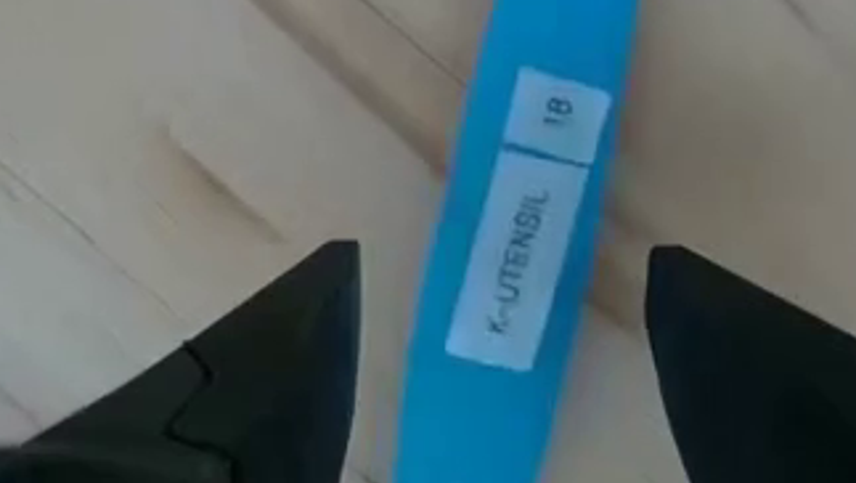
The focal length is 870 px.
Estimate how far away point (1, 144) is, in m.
0.136
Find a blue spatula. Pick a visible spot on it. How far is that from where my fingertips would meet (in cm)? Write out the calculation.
Where the fingertips would meet: at (509, 277), depth ~ 10.9 cm
Blue spatula: at (555, 49), depth ~ 11.0 cm
Forward = object depth - fingertip depth = 11.0 - 10.9 = 0.1 cm
Right of the fingertips ~ 0.6 cm
Down from the fingertips ~ -2.9 cm
Total distance = sqrt(forward**2 + right**2 + down**2) = sqrt(0.1**2 + 0.6**2 + (-2.9)**2) = 3.0 cm
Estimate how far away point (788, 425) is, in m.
0.071
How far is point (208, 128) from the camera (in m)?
0.131
